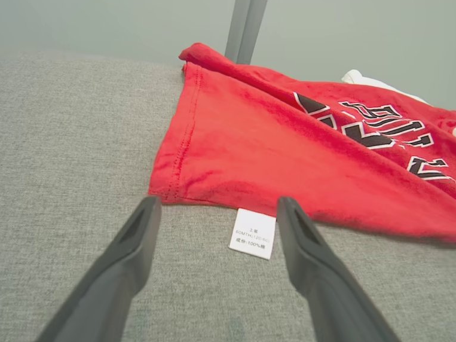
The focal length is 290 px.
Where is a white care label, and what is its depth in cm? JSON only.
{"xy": [256, 225], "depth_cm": 18.9}
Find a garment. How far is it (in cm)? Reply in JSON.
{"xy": [383, 164], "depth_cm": 24.8}
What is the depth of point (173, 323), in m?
0.143
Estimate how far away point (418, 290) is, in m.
0.181
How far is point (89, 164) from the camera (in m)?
0.205
